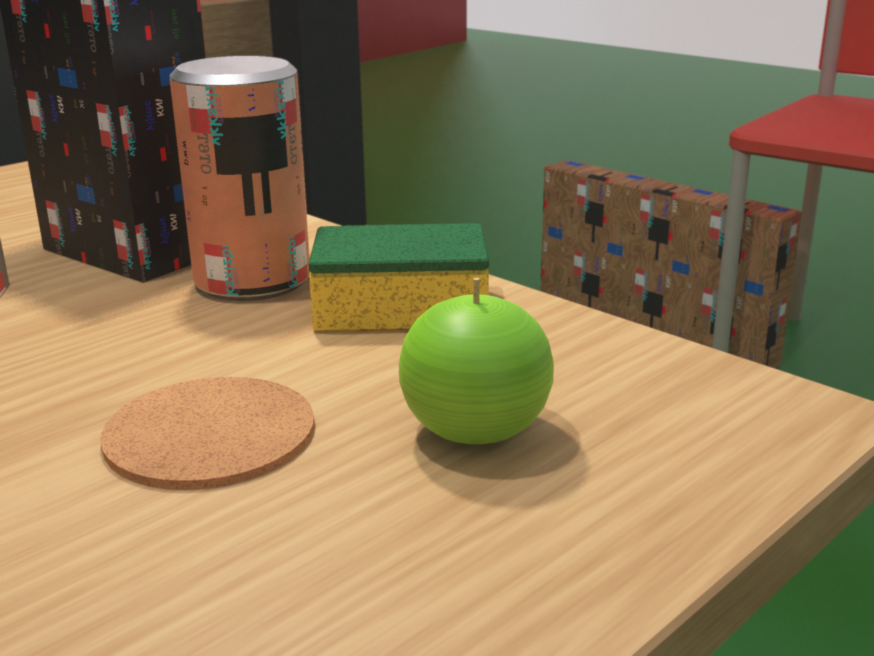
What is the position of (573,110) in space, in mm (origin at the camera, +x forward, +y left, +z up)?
(3993, -535, 852)

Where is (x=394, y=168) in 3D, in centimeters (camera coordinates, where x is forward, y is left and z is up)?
(323.2, 13.5, 50.5)

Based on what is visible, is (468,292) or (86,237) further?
(86,237)

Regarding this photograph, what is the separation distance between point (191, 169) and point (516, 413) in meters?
0.242

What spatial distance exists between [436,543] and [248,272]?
9.52 inches

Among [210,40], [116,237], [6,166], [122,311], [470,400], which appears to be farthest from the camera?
[210,40]

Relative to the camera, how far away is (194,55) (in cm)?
57.5

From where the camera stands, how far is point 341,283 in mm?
506

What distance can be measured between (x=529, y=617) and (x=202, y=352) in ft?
0.798

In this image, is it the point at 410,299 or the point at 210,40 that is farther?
the point at 210,40

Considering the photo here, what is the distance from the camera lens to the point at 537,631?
1.024 feet

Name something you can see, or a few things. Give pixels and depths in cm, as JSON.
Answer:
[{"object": "can", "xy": [242, 175], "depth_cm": 52.6}]

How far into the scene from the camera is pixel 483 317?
15.43 inches

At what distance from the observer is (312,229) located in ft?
2.195

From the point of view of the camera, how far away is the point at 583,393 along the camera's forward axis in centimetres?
45.4

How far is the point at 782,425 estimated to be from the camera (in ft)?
1.399

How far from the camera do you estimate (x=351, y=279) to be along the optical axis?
50.6 centimetres

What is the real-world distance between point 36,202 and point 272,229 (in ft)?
0.589
